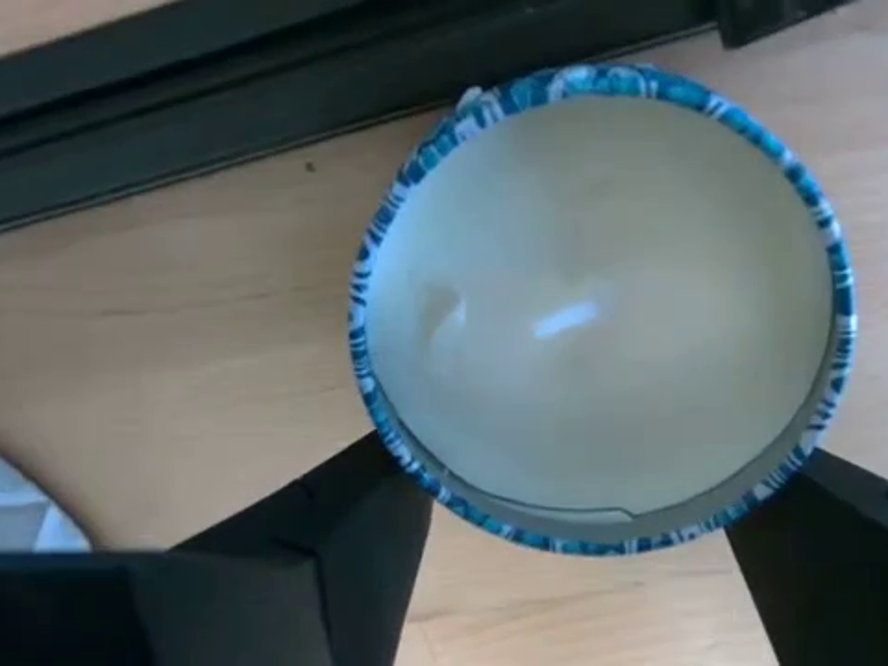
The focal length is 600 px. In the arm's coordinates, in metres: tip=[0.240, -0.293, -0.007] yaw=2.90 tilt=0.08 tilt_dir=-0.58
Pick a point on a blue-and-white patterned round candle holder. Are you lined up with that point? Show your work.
Blue-and-white patterned round candle holder: pixel (602, 315)
Spot straight below the gripper: (580, 433)
Offset right in the picture ≈ 0.002 m
Offset up in the picture ≈ 0.029 m
Picture right, in the arm's axes = (cos(yaw), sin(yaw)) = (cos(2.90), sin(2.90)) = (-0.971, 0.239)
Picture up, in the arm's axes = (-sin(yaw), cos(yaw)) = (-0.239, -0.971)
Move = offset right × picture right + offset up × picture up = 0.002 × (-0.971, 0.239) + 0.029 × (-0.239, -0.971) = (-0.009, -0.028) m
Goal = tip + move = (0.240, -0.293) + (-0.009, -0.028) = (0.231, -0.321) m
Length of the move = √((-0.009)² + (-0.028)²) = 0.029 m
Lined up (within 0.02 m)? 0.029 ≥ 0.02, so no
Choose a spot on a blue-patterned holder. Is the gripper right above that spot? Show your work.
Blue-patterned holder: pixel (548, 86)
Spot straight below the gripper: (580, 433)
Offset right in the picture ≈ -0.006 m
Offset up in the picture ≈ 0.056 m
Picture right, in the arm's axes = (cos(yaw), sin(yaw)) = (cos(2.90), sin(2.90)) = (-0.971, 0.239)
Picture up, in the arm's axes = (-sin(yaw), cos(yaw)) = (-0.239, -0.971)
Move = offset right × picture right + offset up × picture up = -0.006 × (-0.971, 0.239) + 0.056 × (-0.239, -0.971) = (-0.008, -0.056) m
Goal = tip + move = (0.240, -0.293) + (-0.008, -0.056) = (0.232, -0.349) m
Length of the move = √((-0.008)² + (-0.056)²) = 0.057 m
Lined up (within 0.02 m)? 0.057 ≥ 0.02, so no
